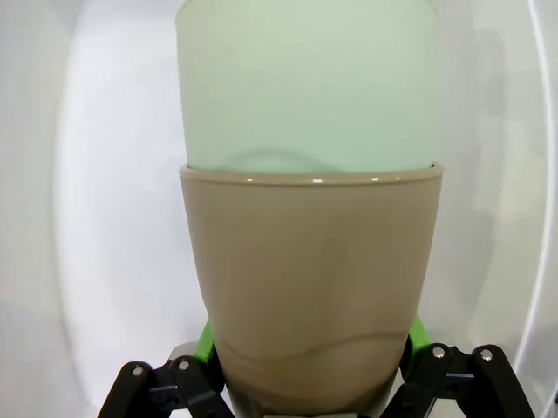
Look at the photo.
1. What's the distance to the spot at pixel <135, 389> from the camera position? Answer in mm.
Approx. 79 millimeters.
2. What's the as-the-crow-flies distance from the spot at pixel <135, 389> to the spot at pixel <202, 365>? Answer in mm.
Approx. 25 millimeters.
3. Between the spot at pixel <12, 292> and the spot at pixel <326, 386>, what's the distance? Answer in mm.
Approx. 247 millimeters.
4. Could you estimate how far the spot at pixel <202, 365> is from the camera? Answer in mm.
Approx. 97 millimeters.
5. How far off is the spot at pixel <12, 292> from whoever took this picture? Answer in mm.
Approx. 181 millimeters.
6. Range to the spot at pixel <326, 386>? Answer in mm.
Approx. 84 millimeters.
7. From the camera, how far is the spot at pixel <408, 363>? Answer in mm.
Approx. 97 millimeters.
